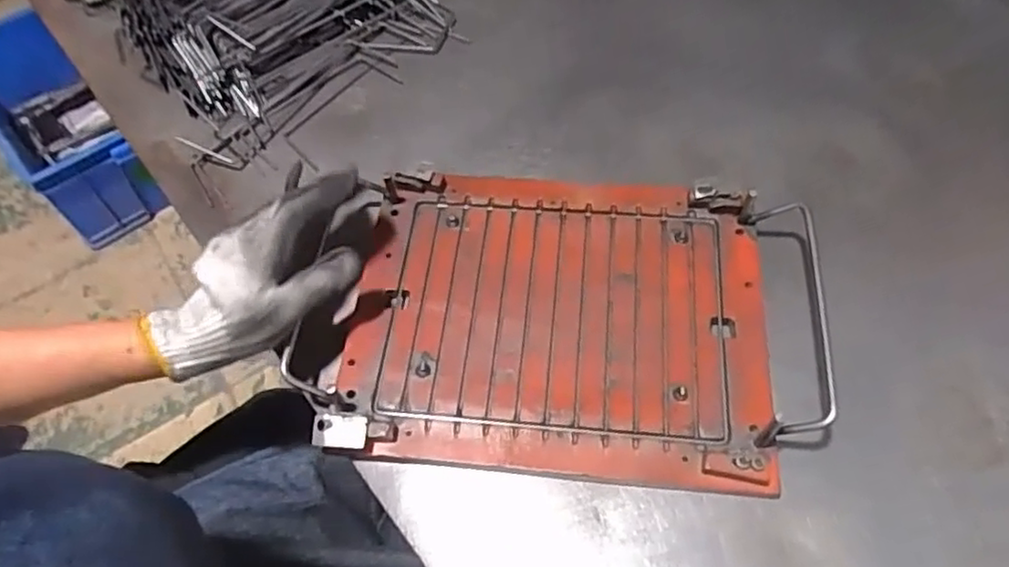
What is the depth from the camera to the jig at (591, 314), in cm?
49.6
